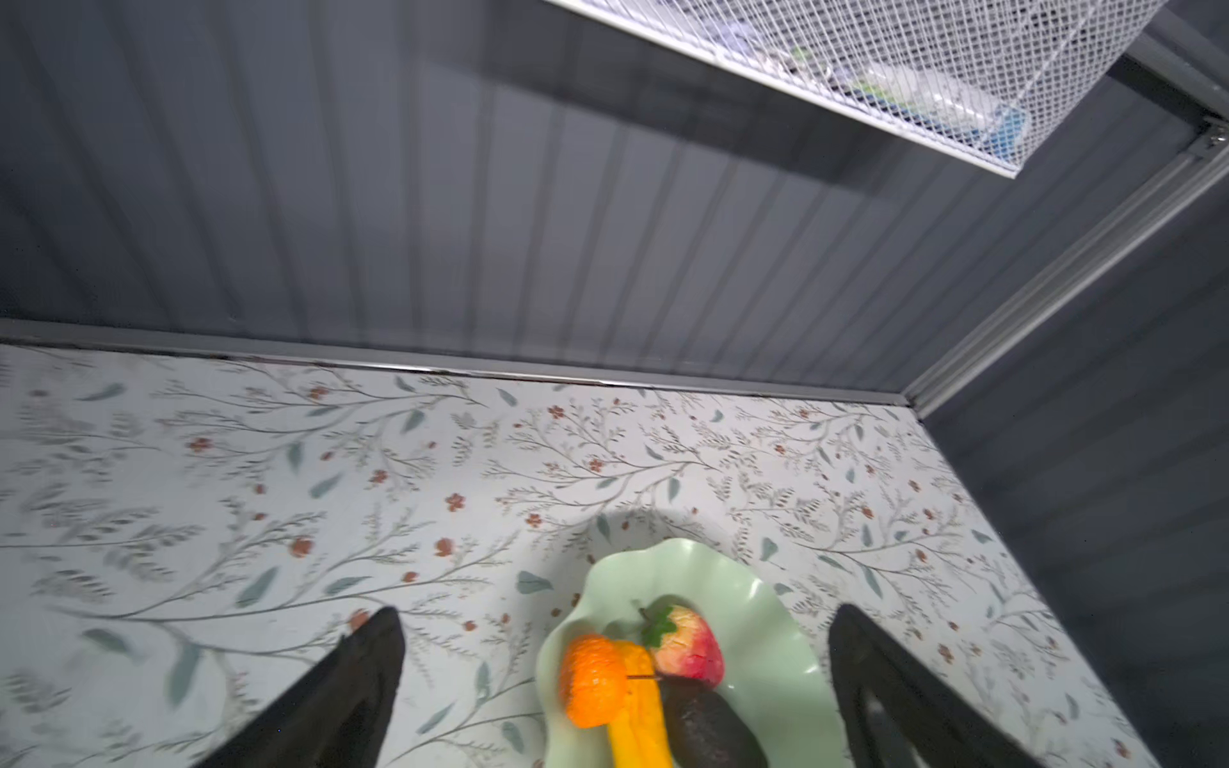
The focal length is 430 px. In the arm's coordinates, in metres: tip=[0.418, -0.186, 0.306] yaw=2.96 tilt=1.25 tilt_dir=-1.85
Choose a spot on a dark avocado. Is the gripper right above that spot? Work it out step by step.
Dark avocado: pixel (710, 737)
Where the gripper would land: below the image
Gap right in the image ~ 0.143 m
Gap up in the image ~ 0.014 m
Image right, in the arm's axes = (cos(yaw), sin(yaw)) = (cos(2.96), sin(2.96)) = (-0.984, 0.181)
Image up, in the arm's axes = (-sin(yaw), cos(yaw)) = (-0.181, -0.984)
Move = gap right * image right + gap up * image up = 0.143 * (-0.984, 0.181) + 0.014 * (-0.181, -0.984) = (-0.143, 0.012) m
Goal = tip + move = (0.418, -0.186) + (-0.143, 0.012) = (0.275, -0.174) m
Length of the move = sqrt((-0.143)**2 + 0.012**2) = 0.144 m
Lined up (within 0.02 m)? 0.144 >= 0.02, so no
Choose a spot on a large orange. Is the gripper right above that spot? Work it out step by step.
Large orange: pixel (591, 670)
Where the gripper would land: below the image
Gap right in the image ~ 0.048 m
Gap up in the image ~ 0.040 m
Image right, in the arm's axes = (cos(yaw), sin(yaw)) = (cos(2.96), sin(2.96)) = (-0.984, 0.181)
Image up, in the arm's axes = (-sin(yaw), cos(yaw)) = (-0.181, -0.984)
Move = gap right * image right + gap up * image up = 0.048 * (-0.984, 0.181) + 0.040 * (-0.181, -0.984) = (-0.054, -0.031) m
Goal = tip + move = (0.418, -0.186) + (-0.054, -0.031) = (0.364, -0.217) m
Length of the move = sqrt((-0.054)**2 + (-0.031)**2) = 0.062 m
Lined up (within 0.02 m)? 0.062 >= 0.02, so no
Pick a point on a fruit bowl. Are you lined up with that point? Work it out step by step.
Fruit bowl: pixel (774, 686)
Where the gripper would land: below the image
Gap right in the image ~ 0.218 m
Gap up in the image ~ 0.050 m
Image right, in the arm's axes = (cos(yaw), sin(yaw)) = (cos(2.96), sin(2.96)) = (-0.984, 0.181)
Image up, in the arm's axes = (-sin(yaw), cos(yaw)) = (-0.181, -0.984)
Move = gap right * image right + gap up * image up = 0.218 * (-0.984, 0.181) + 0.050 * (-0.181, -0.984) = (-0.224, -0.010) m
Goal = tip + move = (0.418, -0.186) + (-0.224, -0.010) = (0.194, -0.196) m
Length of the move = sqrt((-0.224)**2 + (-0.010)**2) = 0.224 m
Lined up (within 0.02 m)? 0.224 >= 0.02, so no
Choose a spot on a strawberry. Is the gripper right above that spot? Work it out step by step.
Strawberry: pixel (680, 641)
Where the gripper would land: below the image
Gap right in the image ~ 0.128 m
Gap up in the image ~ 0.070 m
Image right, in the arm's axes = (cos(yaw), sin(yaw)) = (cos(2.96), sin(2.96)) = (-0.984, 0.181)
Image up, in the arm's axes = (-sin(yaw), cos(yaw)) = (-0.181, -0.984)
Move = gap right * image right + gap up * image up = 0.128 * (-0.984, 0.181) + 0.070 * (-0.181, -0.984) = (-0.139, -0.046) m
Goal = tip + move = (0.418, -0.186) + (-0.139, -0.046) = (0.279, -0.232) m
Length of the move = sqrt((-0.139)**2 + (-0.046)**2) = 0.146 m
Lined up (within 0.02 m)? 0.146 >= 0.02, so no
